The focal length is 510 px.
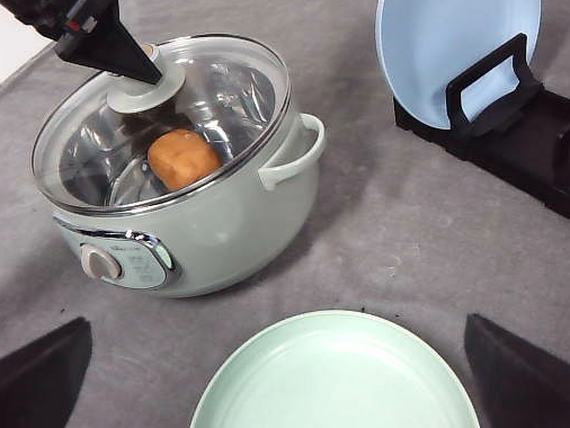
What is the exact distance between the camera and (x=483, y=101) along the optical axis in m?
0.529

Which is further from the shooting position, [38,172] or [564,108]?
[564,108]

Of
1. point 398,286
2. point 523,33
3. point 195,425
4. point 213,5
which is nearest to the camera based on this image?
point 195,425

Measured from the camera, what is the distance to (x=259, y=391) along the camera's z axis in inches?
15.61

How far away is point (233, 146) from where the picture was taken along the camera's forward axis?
0.553 m

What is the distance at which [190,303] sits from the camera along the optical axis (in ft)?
1.573

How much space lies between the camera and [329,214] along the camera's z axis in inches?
20.08

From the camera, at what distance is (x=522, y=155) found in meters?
0.491

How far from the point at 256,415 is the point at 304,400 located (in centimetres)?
3.8

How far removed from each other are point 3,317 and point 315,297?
0.327 metres

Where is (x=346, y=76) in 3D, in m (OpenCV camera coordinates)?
(0.080, -0.179, 0.662)

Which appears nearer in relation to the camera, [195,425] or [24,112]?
[195,425]

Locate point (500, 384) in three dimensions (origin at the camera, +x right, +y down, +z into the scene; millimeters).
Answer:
(41, 32, 97)

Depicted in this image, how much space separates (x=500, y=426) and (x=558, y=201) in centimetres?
39.7

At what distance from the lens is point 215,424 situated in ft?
1.256

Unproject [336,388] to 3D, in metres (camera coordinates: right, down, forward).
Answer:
(0.039, 0.131, 0.387)

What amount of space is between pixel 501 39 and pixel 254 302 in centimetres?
37.0

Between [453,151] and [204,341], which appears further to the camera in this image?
[453,151]

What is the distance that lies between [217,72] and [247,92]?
0.040 m

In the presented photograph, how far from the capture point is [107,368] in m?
0.454

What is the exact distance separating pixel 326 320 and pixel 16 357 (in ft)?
1.105

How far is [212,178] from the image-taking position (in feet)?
1.244

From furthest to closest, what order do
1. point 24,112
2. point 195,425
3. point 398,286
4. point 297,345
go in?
point 24,112
point 398,286
point 297,345
point 195,425
